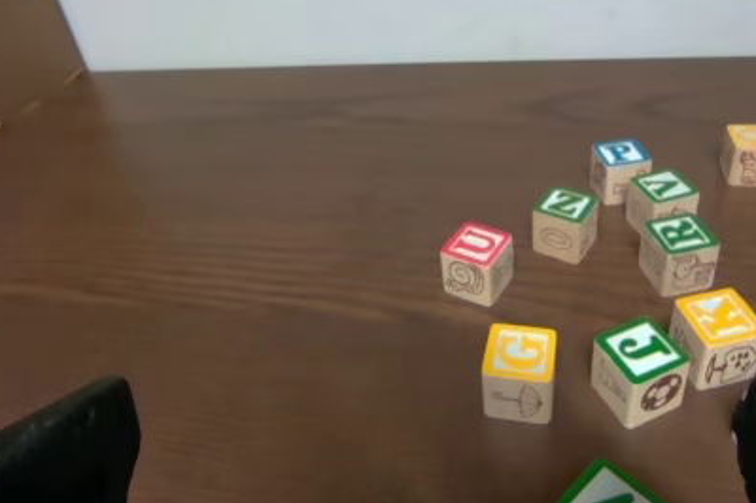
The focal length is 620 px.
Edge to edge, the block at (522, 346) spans 1 inch.
